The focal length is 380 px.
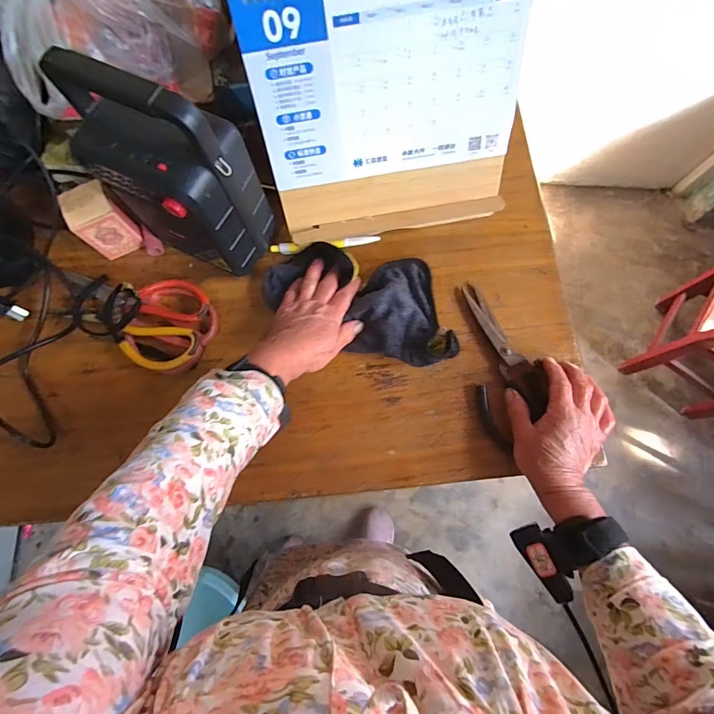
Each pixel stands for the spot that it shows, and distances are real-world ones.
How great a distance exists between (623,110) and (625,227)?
39.9 centimetres

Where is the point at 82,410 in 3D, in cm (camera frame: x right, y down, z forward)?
(-32.1, 6.3, 43.9)

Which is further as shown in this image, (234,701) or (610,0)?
(610,0)

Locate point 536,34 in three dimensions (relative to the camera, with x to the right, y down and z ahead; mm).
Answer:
(545, -980, 1143)

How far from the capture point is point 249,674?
176mm

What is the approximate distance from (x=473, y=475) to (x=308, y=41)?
44.9cm

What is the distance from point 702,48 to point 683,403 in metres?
0.999

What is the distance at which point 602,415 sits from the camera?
0.396m

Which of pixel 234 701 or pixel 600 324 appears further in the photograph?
pixel 600 324

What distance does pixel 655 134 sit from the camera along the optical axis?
1.157 m

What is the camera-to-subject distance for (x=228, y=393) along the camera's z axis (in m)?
0.303

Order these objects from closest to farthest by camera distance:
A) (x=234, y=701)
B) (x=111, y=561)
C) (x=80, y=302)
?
(x=234, y=701) → (x=111, y=561) → (x=80, y=302)

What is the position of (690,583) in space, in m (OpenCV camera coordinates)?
(0.964, 0.656, 1.087)

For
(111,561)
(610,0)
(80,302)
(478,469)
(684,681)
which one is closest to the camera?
(111,561)

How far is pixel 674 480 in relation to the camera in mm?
1175

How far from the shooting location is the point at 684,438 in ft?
3.905

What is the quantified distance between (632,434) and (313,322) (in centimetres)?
127.0

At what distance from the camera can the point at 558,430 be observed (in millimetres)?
369

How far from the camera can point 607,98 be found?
45.59 inches

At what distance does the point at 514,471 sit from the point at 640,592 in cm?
13.4

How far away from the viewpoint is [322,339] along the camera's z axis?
39.7cm

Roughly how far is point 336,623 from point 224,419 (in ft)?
0.512

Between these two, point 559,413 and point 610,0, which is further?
point 610,0
